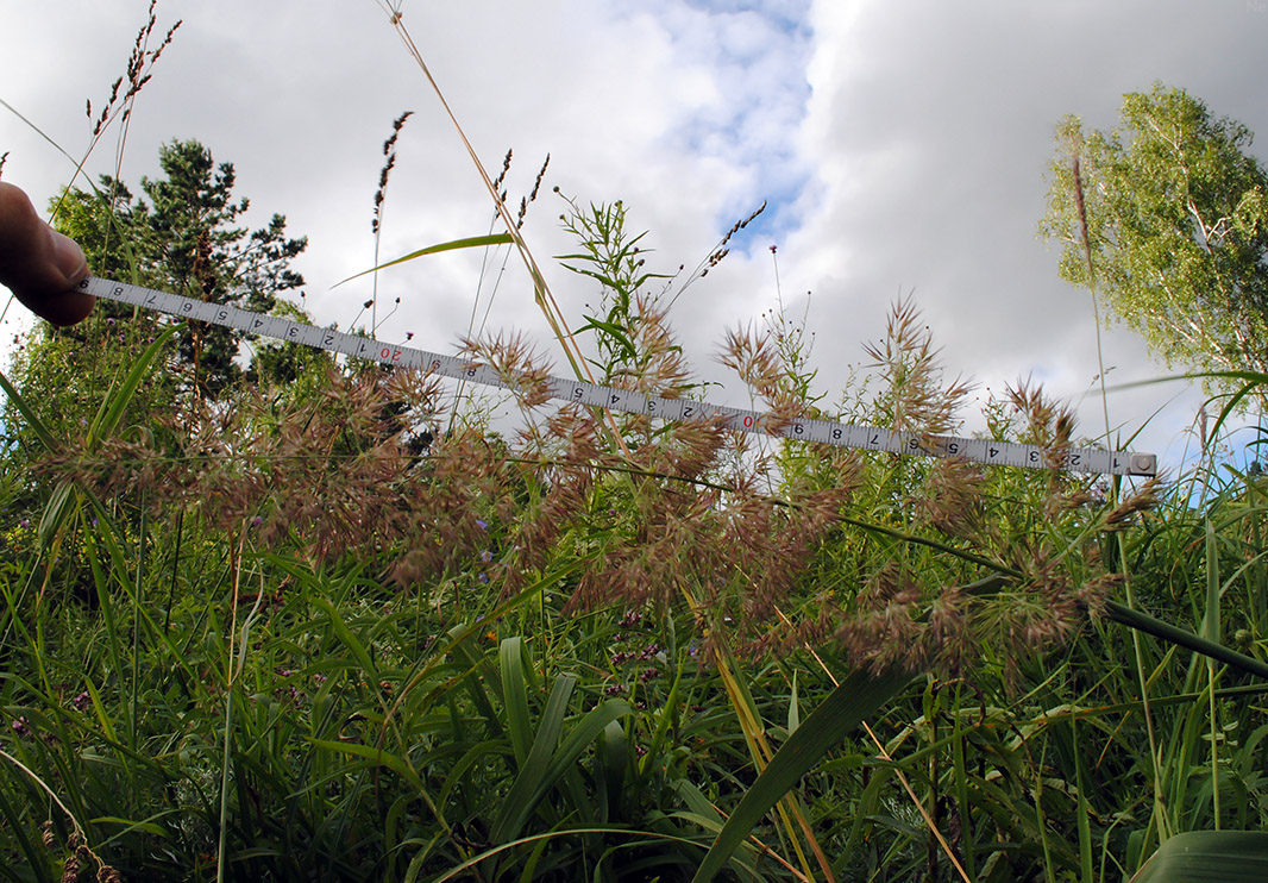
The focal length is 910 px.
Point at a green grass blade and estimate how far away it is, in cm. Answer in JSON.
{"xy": [437, 250], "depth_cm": 49.9}
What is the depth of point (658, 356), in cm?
39.9
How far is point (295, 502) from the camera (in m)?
0.37
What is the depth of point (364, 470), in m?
0.36
